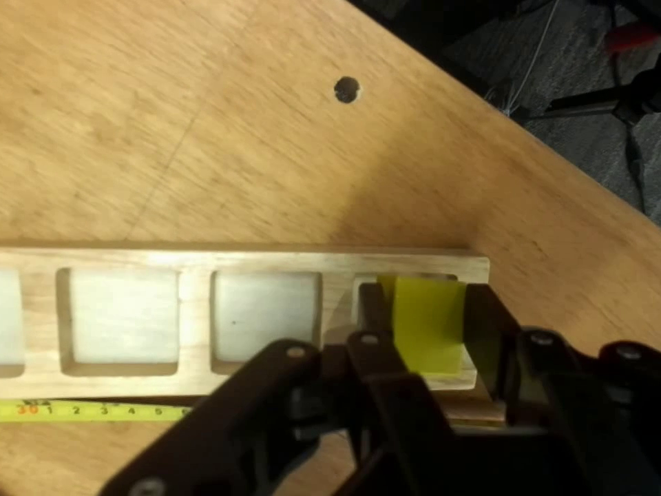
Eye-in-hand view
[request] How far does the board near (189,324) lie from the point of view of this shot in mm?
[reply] 179 mm
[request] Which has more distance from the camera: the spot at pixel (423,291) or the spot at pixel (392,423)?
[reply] the spot at pixel (423,291)
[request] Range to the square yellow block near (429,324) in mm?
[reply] 164 mm
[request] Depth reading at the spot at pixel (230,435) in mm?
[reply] 92 mm
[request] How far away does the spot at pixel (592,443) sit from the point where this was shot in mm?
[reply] 83 mm
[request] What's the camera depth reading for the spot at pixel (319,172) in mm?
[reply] 186 mm
